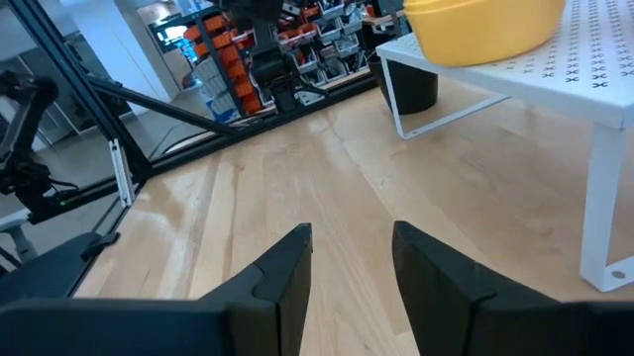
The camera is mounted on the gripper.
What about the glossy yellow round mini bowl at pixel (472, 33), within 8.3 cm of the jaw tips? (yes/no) no
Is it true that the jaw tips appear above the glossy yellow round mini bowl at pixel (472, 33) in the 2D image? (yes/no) no
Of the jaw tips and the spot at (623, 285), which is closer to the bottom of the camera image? the spot at (623, 285)
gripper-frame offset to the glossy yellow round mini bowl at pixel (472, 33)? right 9.6 cm, then up 7.4 cm, then forward 14.9 cm
